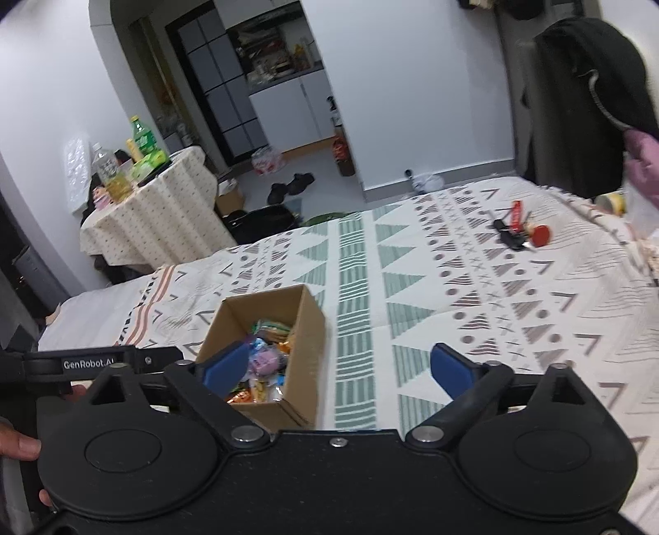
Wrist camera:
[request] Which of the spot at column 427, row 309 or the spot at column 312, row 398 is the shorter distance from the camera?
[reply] spot at column 312, row 398
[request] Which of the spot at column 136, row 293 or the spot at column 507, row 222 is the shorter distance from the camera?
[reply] spot at column 507, row 222
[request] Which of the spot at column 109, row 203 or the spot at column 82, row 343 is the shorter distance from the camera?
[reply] spot at column 82, row 343
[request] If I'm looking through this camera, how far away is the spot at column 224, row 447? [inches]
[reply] 2.1
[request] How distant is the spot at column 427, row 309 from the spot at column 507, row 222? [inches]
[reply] 10.6
